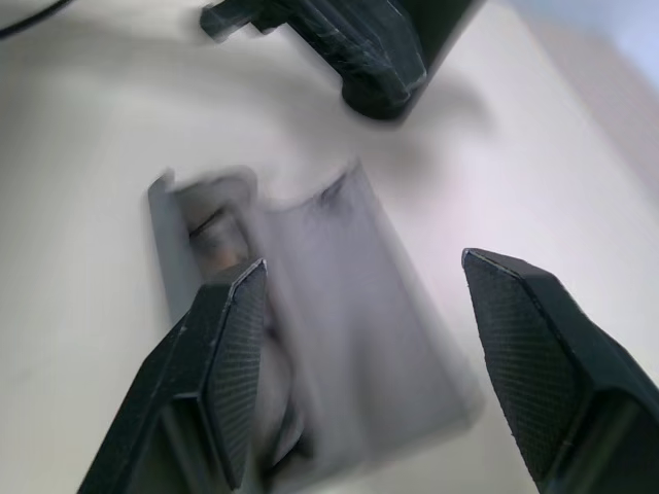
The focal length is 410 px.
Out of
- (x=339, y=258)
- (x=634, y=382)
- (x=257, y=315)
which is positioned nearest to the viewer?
(x=634, y=382)

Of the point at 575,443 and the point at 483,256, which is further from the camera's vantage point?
the point at 483,256

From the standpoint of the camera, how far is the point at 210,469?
65 mm

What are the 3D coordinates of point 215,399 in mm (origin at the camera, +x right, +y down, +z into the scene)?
(-17, 24, 63)

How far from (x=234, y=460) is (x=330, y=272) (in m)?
0.161

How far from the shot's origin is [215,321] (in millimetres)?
69

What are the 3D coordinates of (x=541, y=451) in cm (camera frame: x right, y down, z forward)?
(3.6, 3.4, 6.7)

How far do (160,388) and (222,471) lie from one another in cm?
1.9

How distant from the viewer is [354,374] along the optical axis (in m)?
0.195

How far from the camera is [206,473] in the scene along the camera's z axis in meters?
0.065

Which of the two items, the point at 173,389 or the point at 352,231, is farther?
the point at 352,231

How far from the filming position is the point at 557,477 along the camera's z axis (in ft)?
0.213

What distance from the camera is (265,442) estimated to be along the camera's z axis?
0.548 ft

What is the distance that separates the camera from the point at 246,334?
0.079 m

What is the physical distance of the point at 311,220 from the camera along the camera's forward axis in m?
0.246

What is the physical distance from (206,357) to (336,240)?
0.594 ft

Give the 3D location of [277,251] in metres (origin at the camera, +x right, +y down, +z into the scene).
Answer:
(-0.026, 0.003, 0.226)

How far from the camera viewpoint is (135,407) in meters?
0.059

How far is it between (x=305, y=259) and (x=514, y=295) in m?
0.159

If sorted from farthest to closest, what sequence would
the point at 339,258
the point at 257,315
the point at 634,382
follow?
the point at 339,258 > the point at 257,315 > the point at 634,382

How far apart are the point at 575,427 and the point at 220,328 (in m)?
0.057

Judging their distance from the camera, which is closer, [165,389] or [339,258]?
[165,389]
